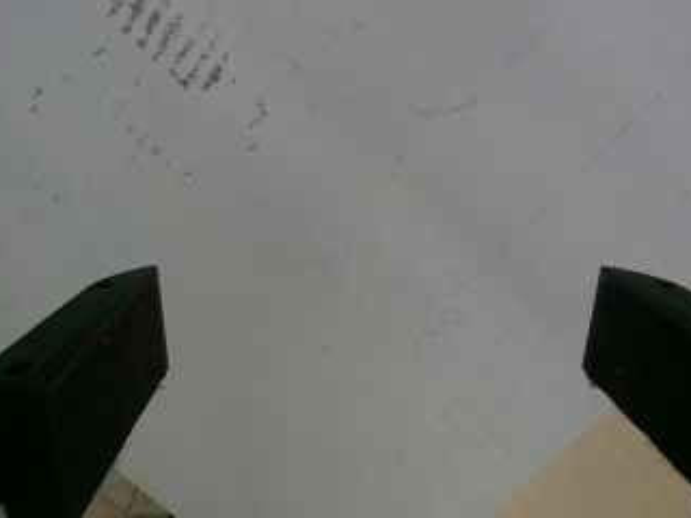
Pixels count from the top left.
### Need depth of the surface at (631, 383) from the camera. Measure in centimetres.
8.4 cm

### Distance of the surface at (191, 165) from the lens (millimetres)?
274 mm

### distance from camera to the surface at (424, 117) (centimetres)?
26.5 cm

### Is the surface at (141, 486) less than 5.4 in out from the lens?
nope

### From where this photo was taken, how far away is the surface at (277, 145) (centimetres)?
27.0 cm

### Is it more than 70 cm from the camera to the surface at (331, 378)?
nope

